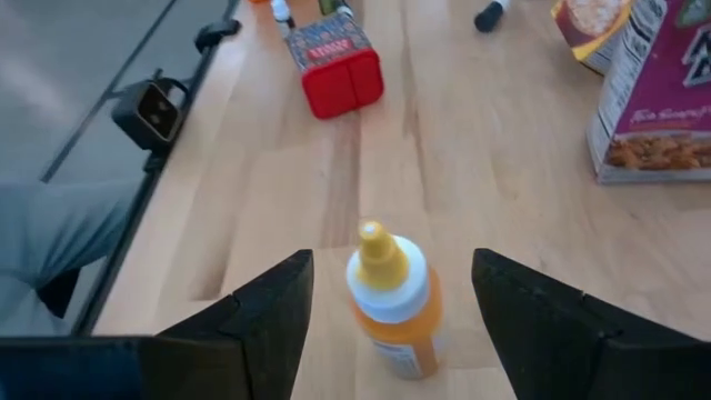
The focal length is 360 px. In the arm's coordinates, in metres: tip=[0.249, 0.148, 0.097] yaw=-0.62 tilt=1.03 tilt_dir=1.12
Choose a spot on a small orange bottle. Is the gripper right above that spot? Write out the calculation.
Small orange bottle: pixel (391, 291)
Where the gripper would land: (392, 263)
Offset right in the image ≈ -0.002 m
Offset up in the image ≈ -0.005 m
Image right, in the arm's axes = (cos(yaw), sin(yaw)) = (cos(-0.62), sin(-0.62)) = (0.814, -0.581)
Image up, in the arm's axes = (-sin(yaw), cos(yaw)) = (0.581, 0.814)
Move = offset right × image right + offset up × image up = -0.002 × (0.814, -0.581) + (-0.005) × (0.581, 0.814) = (-0.005, -0.003) m
New position = tip + move = (0.249, 0.148) + (-0.005, -0.003) = (0.244, 0.145) m
Distance to move = √((-0.005)² + (-0.003)²) = 0.006 m
Lined up (within 0.02 m)? 0.006 < 0.02, so yes
